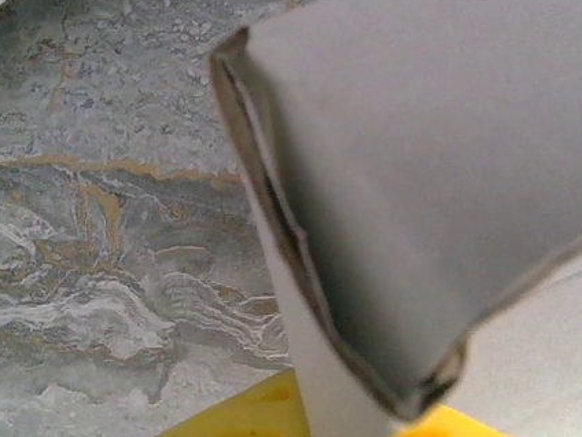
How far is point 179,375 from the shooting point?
15.7cm

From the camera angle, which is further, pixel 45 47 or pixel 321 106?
pixel 45 47

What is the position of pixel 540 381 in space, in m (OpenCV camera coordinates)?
(0.078, 0.051, 0.165)

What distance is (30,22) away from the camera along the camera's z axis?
14.9cm

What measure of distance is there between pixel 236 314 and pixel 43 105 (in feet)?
0.260

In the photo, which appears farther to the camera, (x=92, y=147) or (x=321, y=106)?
(x=92, y=147)

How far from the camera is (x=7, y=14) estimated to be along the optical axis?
0.148 metres

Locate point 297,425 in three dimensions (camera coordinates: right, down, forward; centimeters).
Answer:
(0.1, 2.7, 7.1)

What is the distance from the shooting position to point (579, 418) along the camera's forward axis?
0.551 feet

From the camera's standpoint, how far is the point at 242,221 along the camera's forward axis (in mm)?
156

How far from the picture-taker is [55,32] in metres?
0.150

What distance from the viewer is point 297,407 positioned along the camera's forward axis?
0.079 metres

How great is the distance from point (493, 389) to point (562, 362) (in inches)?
0.97

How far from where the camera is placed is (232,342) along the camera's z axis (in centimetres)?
15.8

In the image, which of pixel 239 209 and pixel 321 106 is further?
pixel 239 209

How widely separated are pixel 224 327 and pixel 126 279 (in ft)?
0.101

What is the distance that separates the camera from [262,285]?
15.8 centimetres

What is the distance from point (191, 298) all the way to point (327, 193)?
112mm

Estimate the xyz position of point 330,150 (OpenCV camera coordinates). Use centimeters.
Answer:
(0.4, -0.7, 5.2)

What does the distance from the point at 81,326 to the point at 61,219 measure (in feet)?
0.100
